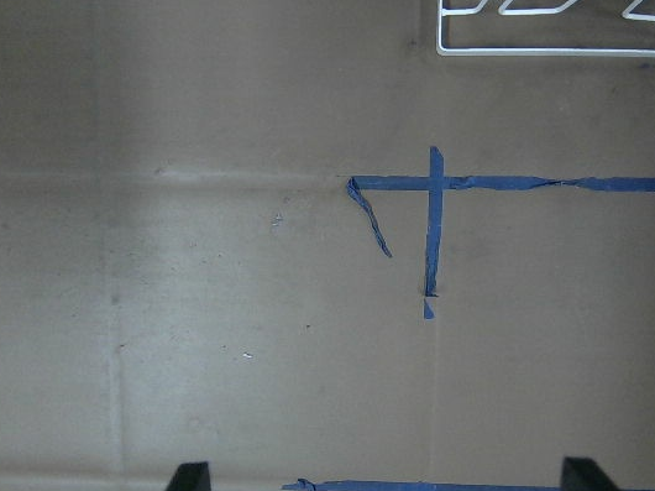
Report the depth value at the spot at (502,365). Answer in a sentence.
That's 0.44 metres.
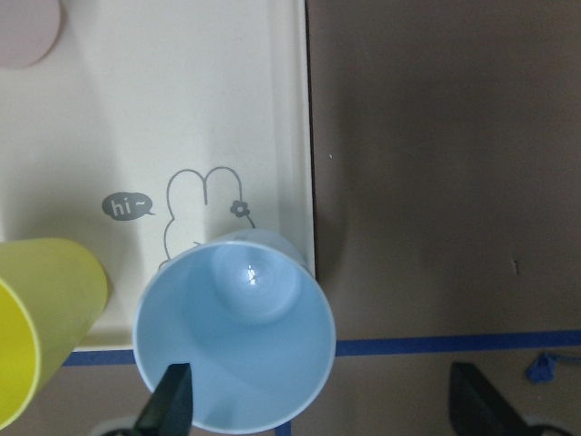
Report the depth value at the spot at (451,390). Answer in a sentence.
That's 0.15 metres.
